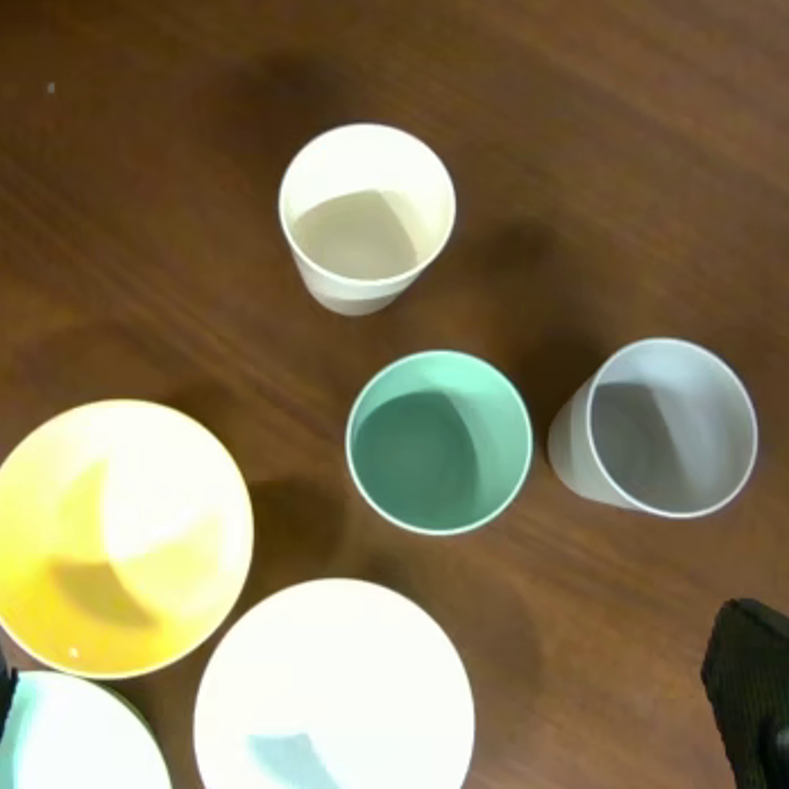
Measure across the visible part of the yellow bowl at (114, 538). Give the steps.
Actual size ≈ 12.1 cm
Edges: (115, 402), (115, 676)
Size in the image = 676 − 402 = 274 px
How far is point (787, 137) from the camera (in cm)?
44.5
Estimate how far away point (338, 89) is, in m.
0.430
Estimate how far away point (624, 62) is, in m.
0.448
